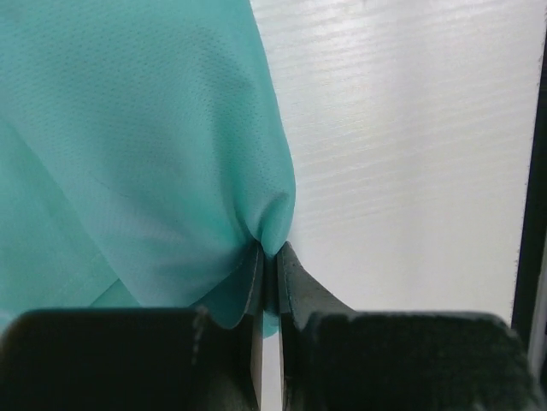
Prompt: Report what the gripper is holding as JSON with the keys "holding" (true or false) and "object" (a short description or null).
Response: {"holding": true, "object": "teal fabric"}

Prompt: How far does the spot seen at (128, 154) lie from the point of view of this shot?
Response: 14.3 centimeters.

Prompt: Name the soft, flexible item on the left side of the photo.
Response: teal cloth

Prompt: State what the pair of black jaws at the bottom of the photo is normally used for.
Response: gripping and picking up objects

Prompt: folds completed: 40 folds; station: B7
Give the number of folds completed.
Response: 40 folds

Prompt: Compute the depth of the surface at (255, 197) in camera coordinates.
Response: 14.7 centimeters.

